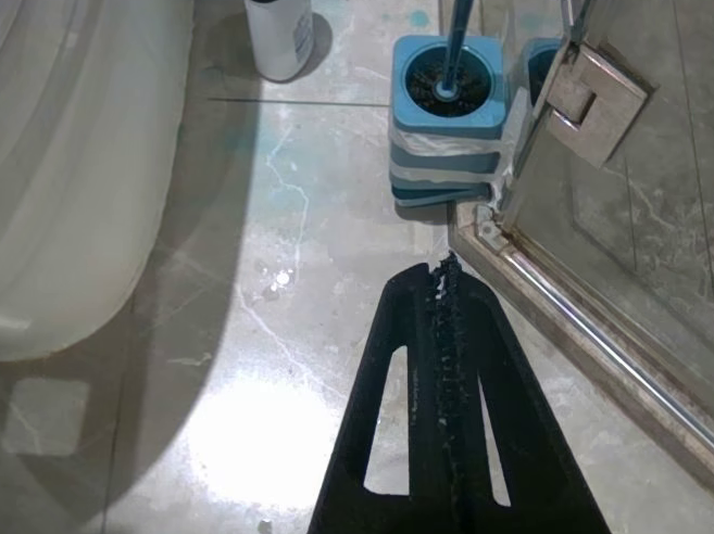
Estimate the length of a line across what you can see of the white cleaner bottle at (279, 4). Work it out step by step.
Actual size ≈ 6.9 cm
Opposite edges: (246, 8), (310, 2)
Size in the image = sqrt((310 - 246)^2 + (8 - 2)^2) = 64 px
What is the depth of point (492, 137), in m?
0.62
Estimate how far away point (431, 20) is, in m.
0.85
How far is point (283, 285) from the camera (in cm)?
72.7
